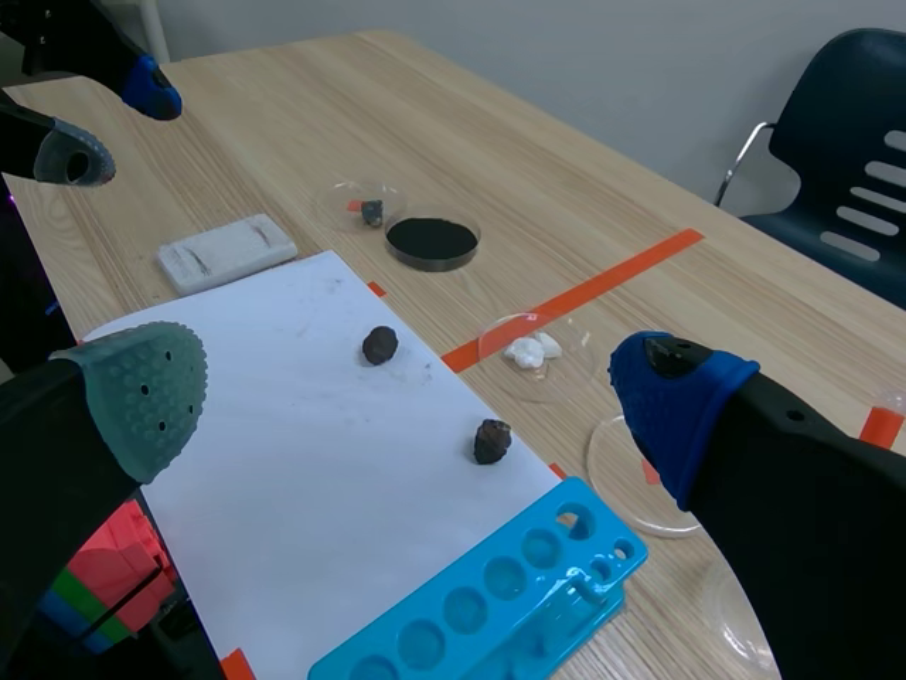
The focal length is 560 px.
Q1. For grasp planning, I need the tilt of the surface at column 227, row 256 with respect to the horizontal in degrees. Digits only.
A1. 3

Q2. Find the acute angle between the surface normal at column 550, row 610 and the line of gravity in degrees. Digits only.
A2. 71

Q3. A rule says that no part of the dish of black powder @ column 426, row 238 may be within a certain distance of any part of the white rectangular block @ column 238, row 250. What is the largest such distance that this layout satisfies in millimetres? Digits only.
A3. 83

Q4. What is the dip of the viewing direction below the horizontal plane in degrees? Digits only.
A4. 46

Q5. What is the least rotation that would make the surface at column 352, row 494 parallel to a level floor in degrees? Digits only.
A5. 0

